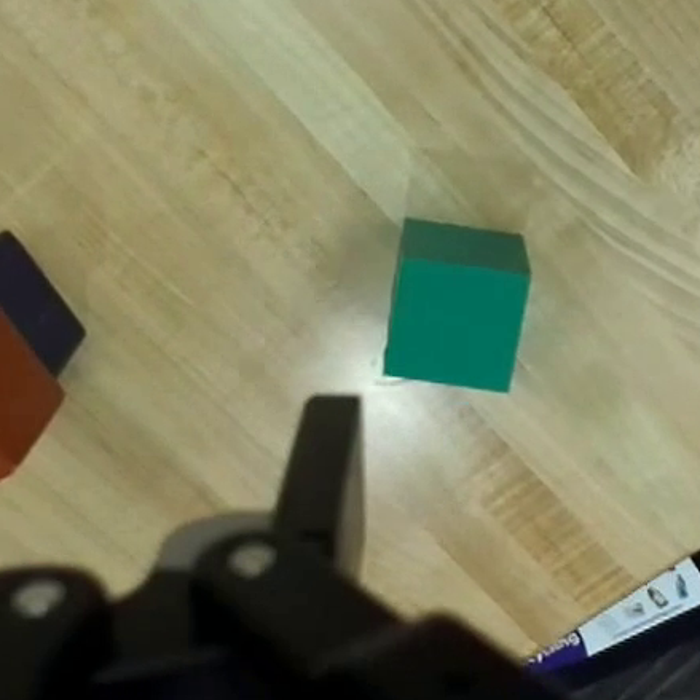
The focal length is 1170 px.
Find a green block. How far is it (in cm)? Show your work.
Position in the image: (464, 270)
Edge pixels: (447, 383), (469, 228)
Size in pixels = sqrt((469 - 447)^2 + (383 - 228)^2) = 157 px
Physical size ≈ 5.6 cm
Distance = focal length * physical size / size in pixels = 1170 * 5.6 / 157 = 41.7 cm
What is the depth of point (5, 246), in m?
0.421
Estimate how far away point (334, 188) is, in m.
0.421
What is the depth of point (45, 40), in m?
0.401
